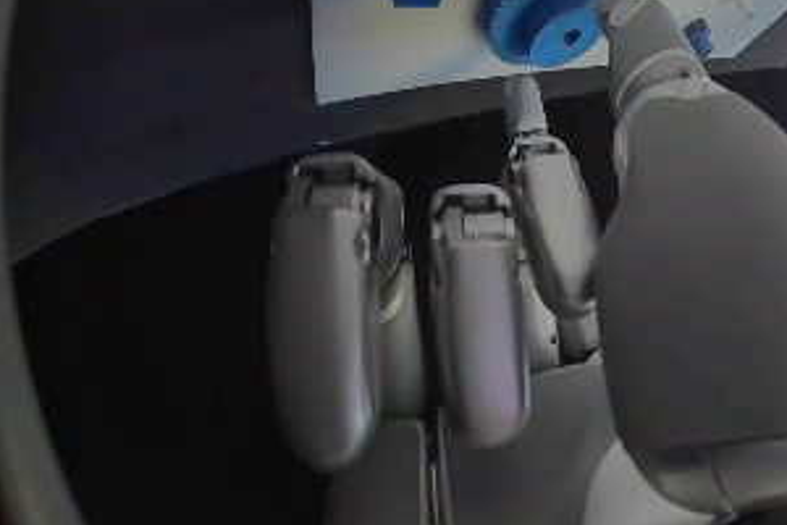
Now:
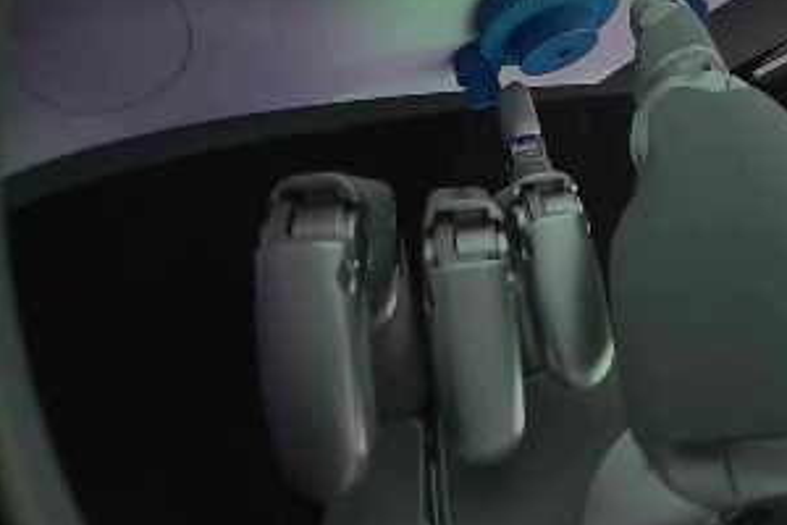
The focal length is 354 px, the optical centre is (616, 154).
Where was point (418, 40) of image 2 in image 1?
[675, 18]
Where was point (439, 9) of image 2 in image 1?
out of view
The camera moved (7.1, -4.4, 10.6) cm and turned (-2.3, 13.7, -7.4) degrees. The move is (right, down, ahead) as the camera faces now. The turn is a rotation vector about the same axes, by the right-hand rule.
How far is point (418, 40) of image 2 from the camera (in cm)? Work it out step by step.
Match in image 1: (675, 18)
Lens distortion: too large to triangulate
Estimated depth ~ 12.3 cm
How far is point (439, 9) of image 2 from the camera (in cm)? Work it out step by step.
Match in image 1: out of view, so can't triangulate
Estimated depth ~ 11.2 cm
